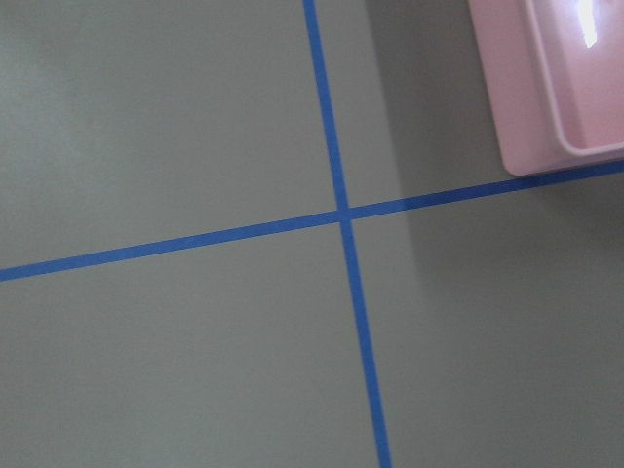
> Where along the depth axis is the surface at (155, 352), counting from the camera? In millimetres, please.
367 millimetres
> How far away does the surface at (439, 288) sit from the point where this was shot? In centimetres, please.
39.4 centimetres
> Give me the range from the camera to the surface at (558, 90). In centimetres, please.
39.4 centimetres
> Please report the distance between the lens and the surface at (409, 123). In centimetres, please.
40.5 centimetres
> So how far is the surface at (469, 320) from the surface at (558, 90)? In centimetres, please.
21.5 centimetres
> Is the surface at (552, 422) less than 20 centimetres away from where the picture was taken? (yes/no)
No
